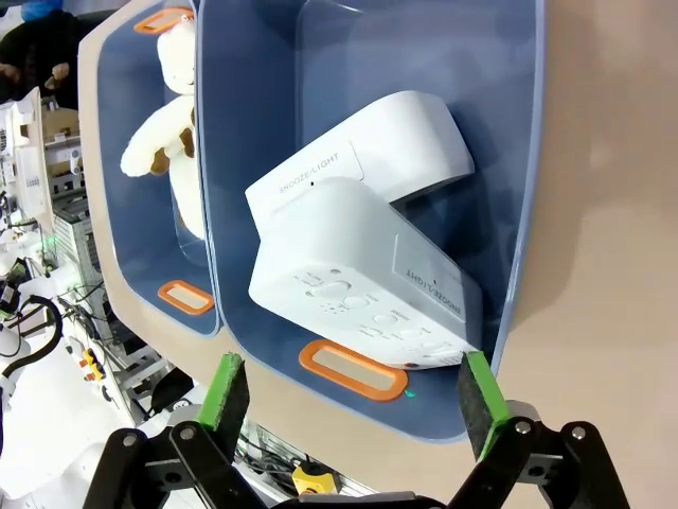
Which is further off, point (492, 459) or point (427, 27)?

point (427, 27)

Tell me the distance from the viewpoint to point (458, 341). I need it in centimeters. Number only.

19.0

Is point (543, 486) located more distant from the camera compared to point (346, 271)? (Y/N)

N

